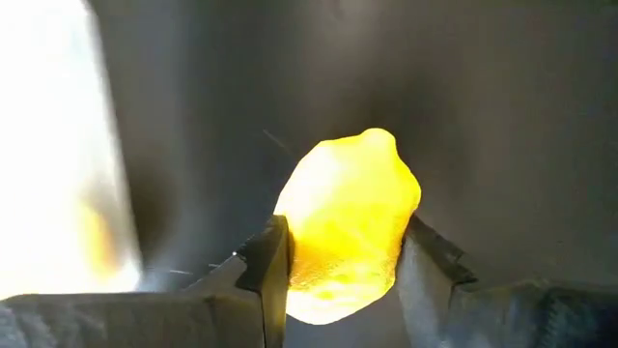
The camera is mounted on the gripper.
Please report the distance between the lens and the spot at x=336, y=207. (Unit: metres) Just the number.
0.091

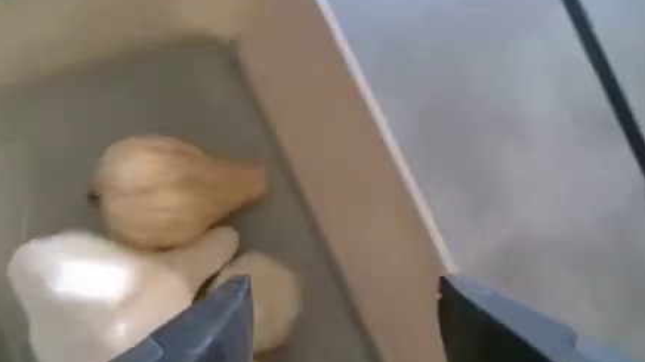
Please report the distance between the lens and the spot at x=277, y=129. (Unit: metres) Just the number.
0.202

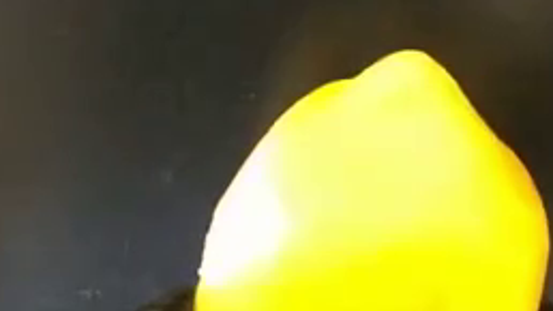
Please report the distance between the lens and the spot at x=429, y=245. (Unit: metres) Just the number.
0.077

